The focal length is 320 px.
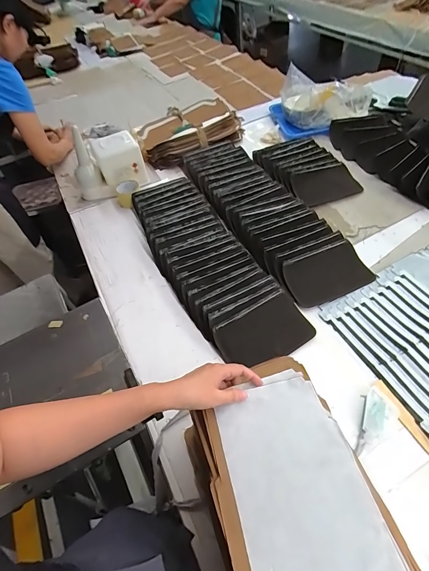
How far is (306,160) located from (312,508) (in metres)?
1.008

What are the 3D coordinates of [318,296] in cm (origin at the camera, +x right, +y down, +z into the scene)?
(27.6, 2.9, 84.3)

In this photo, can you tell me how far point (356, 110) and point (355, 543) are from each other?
4.618 ft

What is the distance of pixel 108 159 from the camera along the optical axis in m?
1.052

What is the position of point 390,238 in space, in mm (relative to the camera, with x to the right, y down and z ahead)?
(503, -136, 914)

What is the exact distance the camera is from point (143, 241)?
0.972 metres

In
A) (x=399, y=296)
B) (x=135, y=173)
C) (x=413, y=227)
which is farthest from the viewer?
(x=135, y=173)

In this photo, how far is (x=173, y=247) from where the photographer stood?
923 mm

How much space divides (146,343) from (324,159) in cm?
85.3

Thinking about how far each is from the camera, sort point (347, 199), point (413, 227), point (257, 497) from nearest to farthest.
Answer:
point (257, 497) < point (413, 227) < point (347, 199)

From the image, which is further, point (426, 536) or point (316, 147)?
point (316, 147)

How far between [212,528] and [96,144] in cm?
110.3

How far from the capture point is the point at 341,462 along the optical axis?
1.451 feet

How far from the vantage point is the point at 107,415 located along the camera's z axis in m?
0.414

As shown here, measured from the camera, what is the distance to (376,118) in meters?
1.227

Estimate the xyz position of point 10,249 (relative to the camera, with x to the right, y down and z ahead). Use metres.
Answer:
(-0.777, -0.138, 1.217)

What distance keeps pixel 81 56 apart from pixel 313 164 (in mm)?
1623

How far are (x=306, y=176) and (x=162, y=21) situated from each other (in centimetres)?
189.2

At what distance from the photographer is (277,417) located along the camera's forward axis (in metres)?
0.484

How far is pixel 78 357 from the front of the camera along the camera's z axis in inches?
25.79

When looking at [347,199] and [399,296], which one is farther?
[347,199]

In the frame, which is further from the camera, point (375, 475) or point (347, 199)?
point (347, 199)

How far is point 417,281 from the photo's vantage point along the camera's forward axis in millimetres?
804
